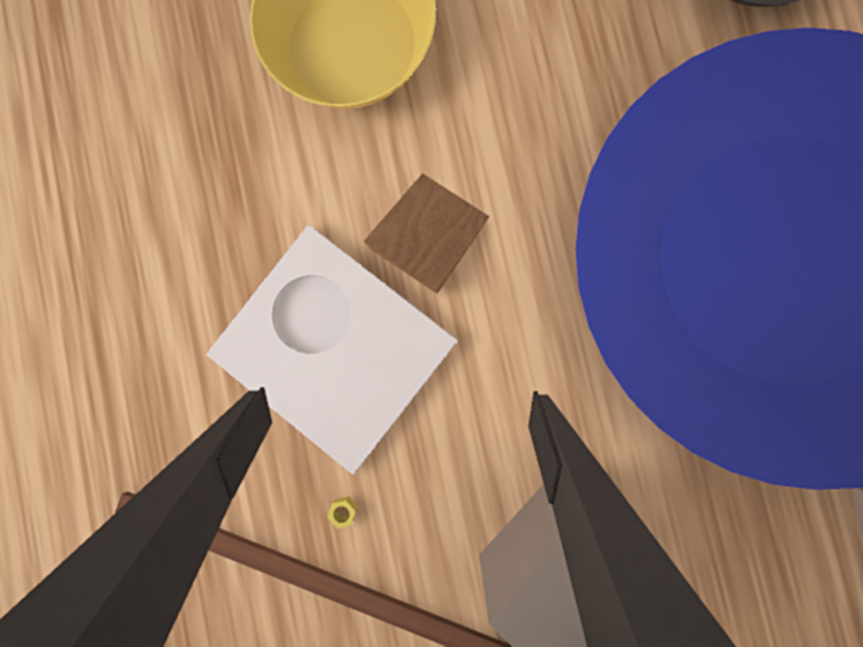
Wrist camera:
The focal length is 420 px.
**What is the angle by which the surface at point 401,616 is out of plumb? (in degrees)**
90

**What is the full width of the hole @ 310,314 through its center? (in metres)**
0.042

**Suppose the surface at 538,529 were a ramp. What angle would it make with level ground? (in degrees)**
90

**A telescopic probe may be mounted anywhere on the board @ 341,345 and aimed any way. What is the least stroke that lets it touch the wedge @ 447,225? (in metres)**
0.010

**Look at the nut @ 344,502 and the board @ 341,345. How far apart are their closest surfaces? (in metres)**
0.014

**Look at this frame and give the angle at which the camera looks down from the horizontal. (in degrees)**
86

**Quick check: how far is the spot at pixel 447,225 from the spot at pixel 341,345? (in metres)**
0.083

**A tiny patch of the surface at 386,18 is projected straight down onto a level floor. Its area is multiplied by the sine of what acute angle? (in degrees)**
90

